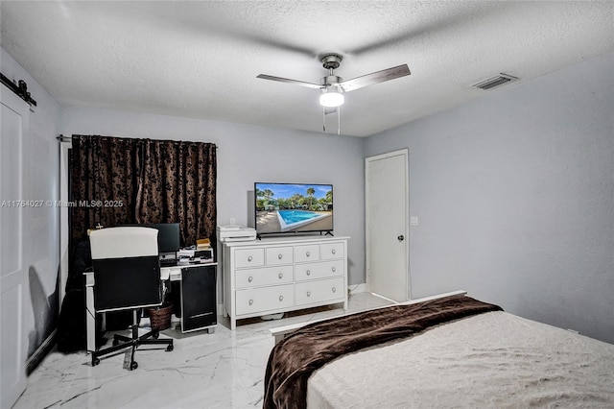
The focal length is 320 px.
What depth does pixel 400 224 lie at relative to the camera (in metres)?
4.34

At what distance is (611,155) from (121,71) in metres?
3.72

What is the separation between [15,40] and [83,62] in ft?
1.26

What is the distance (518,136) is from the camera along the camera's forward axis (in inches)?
116

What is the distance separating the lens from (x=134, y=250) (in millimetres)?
2723

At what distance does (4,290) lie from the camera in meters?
2.01

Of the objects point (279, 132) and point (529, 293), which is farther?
point (279, 132)

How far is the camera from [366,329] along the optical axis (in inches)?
72.3

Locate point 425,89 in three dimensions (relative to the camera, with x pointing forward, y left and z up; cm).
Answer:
(301, -110, 107)

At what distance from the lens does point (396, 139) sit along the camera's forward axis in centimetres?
439

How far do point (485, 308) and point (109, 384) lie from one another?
277 centimetres

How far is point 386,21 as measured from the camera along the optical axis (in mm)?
1909

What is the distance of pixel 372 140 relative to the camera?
4.85 m

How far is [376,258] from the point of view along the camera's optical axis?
4793 millimetres

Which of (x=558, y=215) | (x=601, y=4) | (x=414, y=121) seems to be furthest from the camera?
(x=414, y=121)

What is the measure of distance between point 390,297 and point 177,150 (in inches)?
133

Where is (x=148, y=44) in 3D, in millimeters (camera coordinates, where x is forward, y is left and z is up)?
(2141, 1050, 1056)

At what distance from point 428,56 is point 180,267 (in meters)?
2.91

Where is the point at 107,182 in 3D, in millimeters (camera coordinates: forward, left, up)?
(3494, 2148, 233)

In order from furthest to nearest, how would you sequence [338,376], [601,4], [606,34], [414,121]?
[414,121]
[606,34]
[601,4]
[338,376]

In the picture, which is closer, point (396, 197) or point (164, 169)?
point (164, 169)

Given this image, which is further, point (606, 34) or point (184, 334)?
point (184, 334)

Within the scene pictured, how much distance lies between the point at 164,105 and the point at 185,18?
1.73 metres
